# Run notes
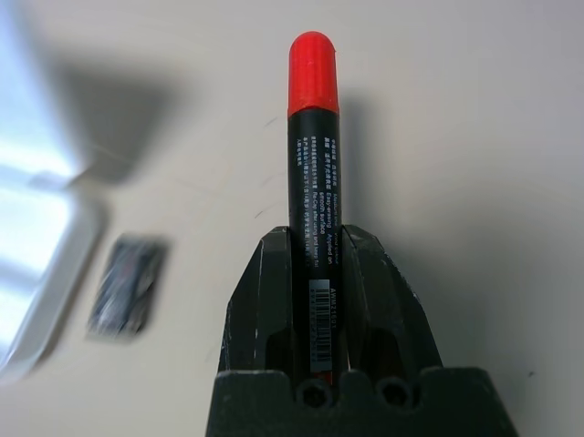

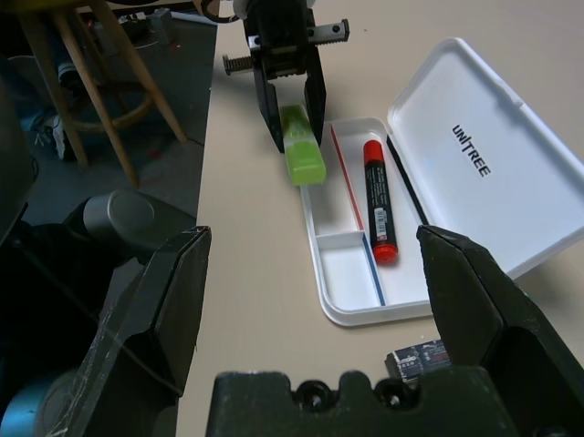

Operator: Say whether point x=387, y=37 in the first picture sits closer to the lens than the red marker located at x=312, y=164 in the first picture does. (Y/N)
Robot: N
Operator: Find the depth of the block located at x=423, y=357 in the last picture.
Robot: It's 19.8 cm away.
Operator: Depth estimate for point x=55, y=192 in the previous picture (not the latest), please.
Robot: Depth: 18.0 cm.
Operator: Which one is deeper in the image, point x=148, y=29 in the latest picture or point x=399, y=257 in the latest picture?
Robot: It would be point x=148, y=29 in the latest picture.
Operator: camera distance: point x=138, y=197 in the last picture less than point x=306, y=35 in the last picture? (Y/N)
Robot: N
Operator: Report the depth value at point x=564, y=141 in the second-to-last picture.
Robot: It's about 16.0 cm away.
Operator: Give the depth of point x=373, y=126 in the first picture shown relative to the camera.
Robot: Maybe 17.4 cm.
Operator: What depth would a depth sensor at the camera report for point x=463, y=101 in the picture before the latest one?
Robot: It's 17.2 cm away.
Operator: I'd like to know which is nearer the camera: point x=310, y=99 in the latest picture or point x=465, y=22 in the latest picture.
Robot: I'd say point x=310, y=99 in the latest picture.
